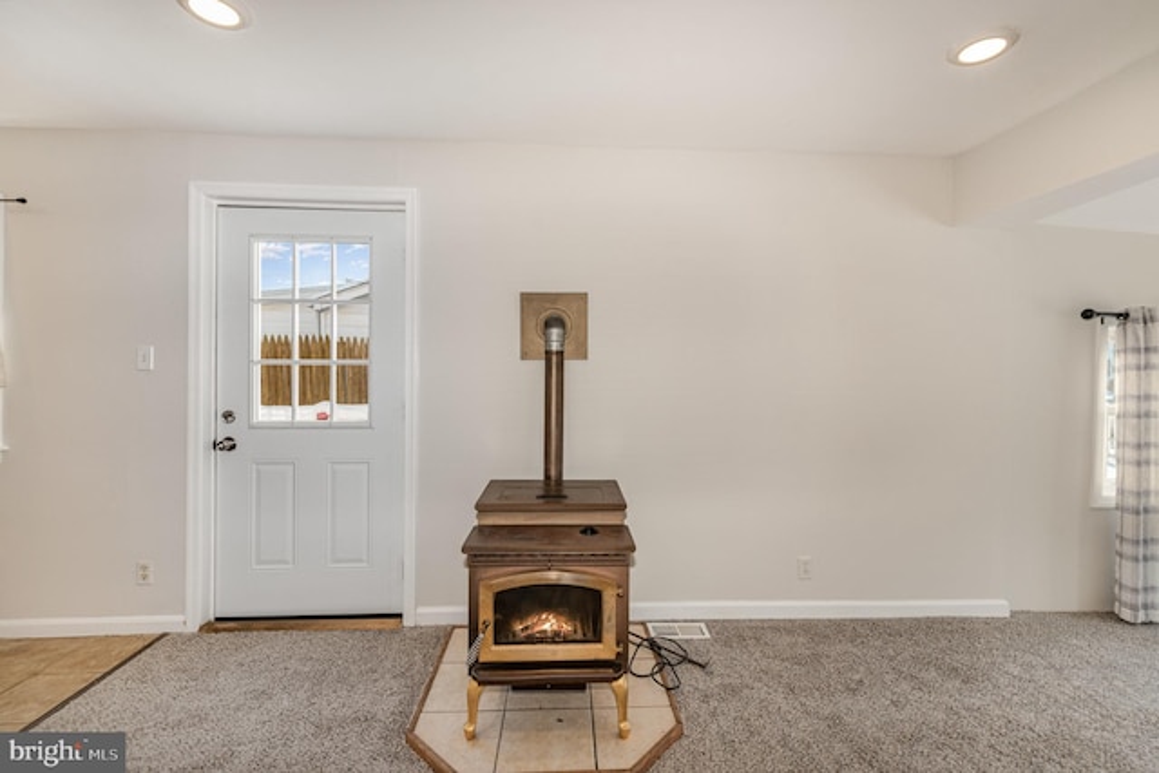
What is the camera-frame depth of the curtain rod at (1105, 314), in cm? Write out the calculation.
Opposite edges: (1079, 314), (1129, 314)
Real span across the line of sight ≈ 25.9 cm
Apparent span = 1129 - 1079 = 50 px
Focal length ≈ 540 px
Distance = focal length * real span / apparent span = 540 * 25.9 / 50 = 279.7 cm
